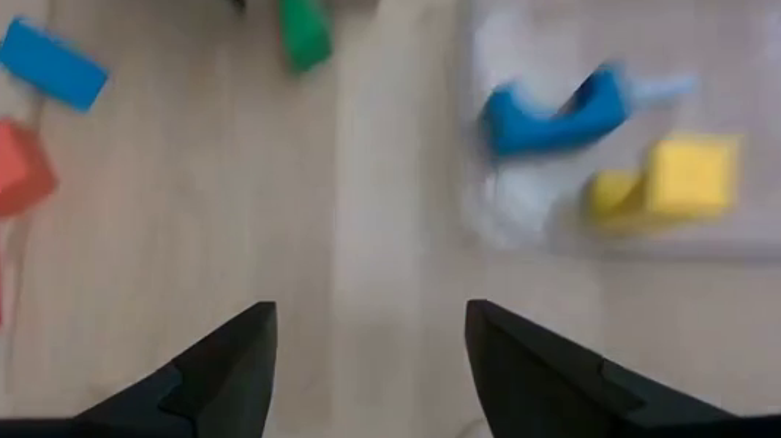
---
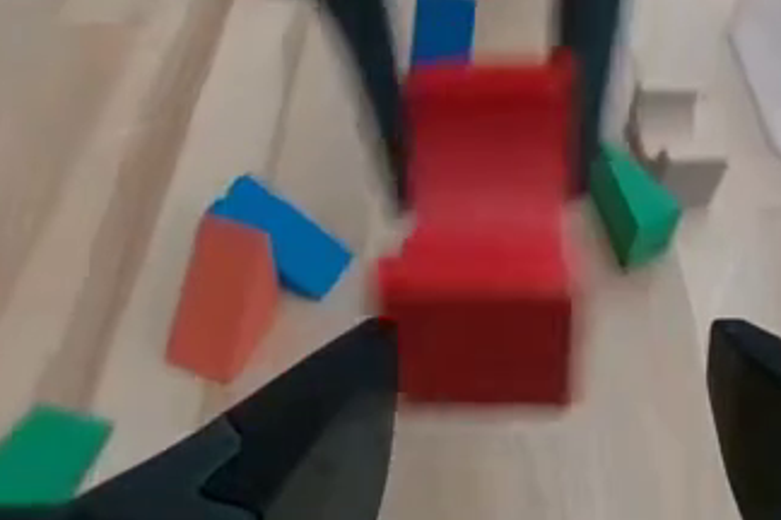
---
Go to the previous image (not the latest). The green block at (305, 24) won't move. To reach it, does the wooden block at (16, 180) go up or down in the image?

up

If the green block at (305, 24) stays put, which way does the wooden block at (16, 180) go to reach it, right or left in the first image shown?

right

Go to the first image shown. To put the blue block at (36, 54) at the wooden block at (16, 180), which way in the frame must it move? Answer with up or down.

down

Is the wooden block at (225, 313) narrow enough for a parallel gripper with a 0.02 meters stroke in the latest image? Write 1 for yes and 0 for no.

0

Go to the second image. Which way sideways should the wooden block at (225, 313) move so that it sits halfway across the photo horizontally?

right

